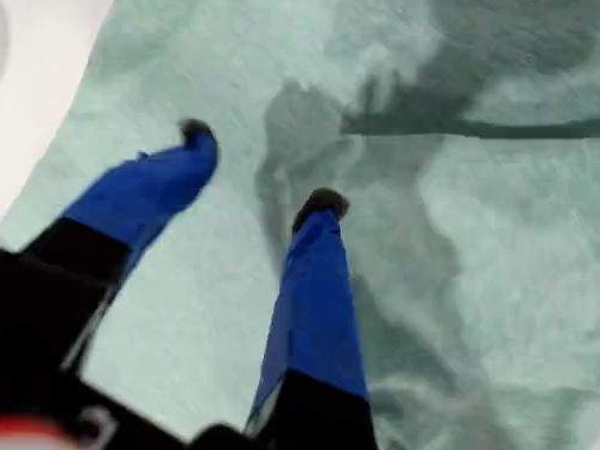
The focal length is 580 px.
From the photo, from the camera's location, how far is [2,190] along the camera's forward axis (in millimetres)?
305

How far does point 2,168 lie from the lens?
30.1 centimetres

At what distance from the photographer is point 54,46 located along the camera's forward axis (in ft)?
0.857

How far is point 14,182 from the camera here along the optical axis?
11.69 inches
